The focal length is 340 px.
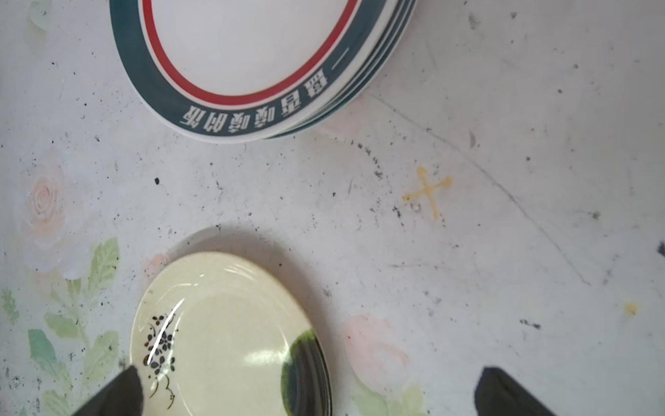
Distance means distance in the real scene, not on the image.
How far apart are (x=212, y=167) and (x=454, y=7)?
0.549 ft

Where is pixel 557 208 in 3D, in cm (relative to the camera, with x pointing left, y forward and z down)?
(-10.2, 16.5, 0.0)

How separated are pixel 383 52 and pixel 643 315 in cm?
15.5

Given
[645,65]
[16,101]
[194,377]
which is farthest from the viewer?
[16,101]

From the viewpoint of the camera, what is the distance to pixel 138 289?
256 millimetres

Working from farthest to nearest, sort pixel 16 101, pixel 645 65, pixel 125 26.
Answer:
pixel 16 101
pixel 125 26
pixel 645 65

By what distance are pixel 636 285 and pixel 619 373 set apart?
37 mm

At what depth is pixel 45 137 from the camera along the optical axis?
28.6cm

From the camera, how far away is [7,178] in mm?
308

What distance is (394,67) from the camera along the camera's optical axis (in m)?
0.184

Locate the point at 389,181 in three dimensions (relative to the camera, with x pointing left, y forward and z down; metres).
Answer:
(-0.030, 0.189, -0.013)

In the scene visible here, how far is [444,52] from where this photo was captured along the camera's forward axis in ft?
0.577

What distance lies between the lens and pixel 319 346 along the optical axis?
187 mm

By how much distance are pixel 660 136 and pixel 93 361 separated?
1.271 ft

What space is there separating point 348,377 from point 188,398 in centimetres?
11.7

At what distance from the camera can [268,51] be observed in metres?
0.176

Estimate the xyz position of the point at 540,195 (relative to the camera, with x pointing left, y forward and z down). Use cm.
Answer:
(-9.6, 16.7, -0.6)

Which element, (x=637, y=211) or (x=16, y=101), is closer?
(x=637, y=211)

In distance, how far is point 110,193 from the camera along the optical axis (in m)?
0.262

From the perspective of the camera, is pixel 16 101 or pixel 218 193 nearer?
pixel 218 193

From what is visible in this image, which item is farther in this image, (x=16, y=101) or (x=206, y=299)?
(x=16, y=101)

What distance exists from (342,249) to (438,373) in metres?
0.077

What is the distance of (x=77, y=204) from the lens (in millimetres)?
275
